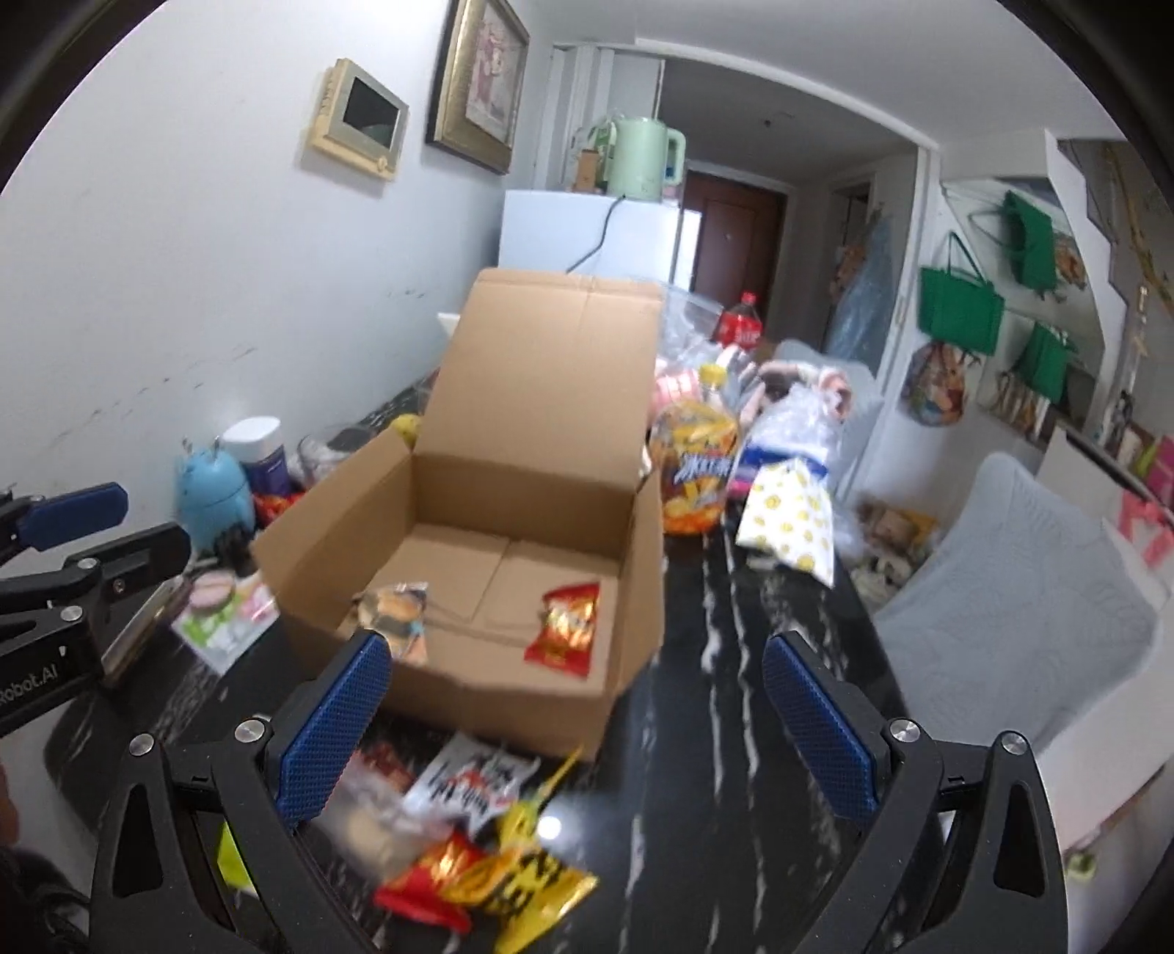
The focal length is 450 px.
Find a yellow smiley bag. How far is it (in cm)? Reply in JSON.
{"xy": [789, 514], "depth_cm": 50.9}
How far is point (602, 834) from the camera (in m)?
0.231
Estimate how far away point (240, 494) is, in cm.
37.0
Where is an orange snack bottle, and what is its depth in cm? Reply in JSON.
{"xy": [693, 470], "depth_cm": 48.0}
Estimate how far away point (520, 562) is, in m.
0.447
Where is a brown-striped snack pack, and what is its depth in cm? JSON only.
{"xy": [392, 613], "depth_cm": 33.9}
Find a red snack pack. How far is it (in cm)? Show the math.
Location: (565, 624)
Opposite edges: (541, 616), (595, 632)
Apparent size = sqrt((595 - 541)**2 + (632 - 616)**2) = 56 px
Physical size ~ 4.7 cm
Distance from the camera = focal length * physical size / apparent size = 450 * 4.7 / 56 = 37.8 cm
